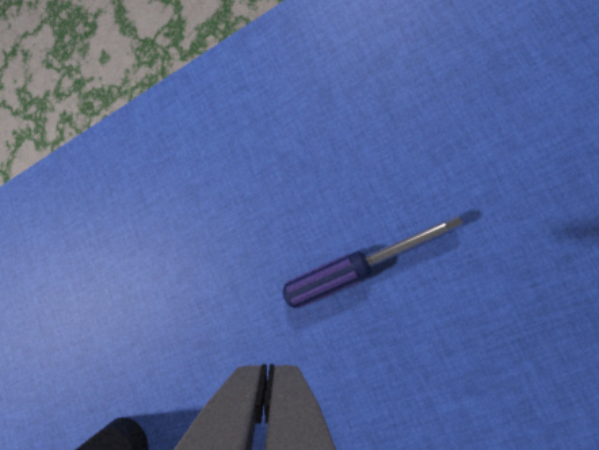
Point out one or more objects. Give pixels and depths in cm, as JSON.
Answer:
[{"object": "screwdriver", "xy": [354, 267], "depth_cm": 20.1}]

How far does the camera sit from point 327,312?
0.224 m

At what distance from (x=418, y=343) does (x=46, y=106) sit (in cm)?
190.5

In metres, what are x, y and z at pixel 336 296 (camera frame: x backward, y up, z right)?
(-0.223, -0.051, 0.026)

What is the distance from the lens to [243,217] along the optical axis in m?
0.237

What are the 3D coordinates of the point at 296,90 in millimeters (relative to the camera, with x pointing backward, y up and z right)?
(-227, 103, -3)

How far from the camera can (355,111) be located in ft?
0.717

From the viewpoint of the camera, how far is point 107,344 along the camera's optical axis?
0.866ft

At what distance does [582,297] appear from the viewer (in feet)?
0.631

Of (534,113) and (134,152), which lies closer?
(534,113)

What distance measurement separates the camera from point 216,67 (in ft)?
0.790

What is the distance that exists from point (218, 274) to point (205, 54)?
18.0 centimetres

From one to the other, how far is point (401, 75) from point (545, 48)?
8.7 centimetres

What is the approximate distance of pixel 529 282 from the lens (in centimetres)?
19.8

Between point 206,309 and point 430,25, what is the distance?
26.6 centimetres

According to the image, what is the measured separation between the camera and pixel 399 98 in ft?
0.697
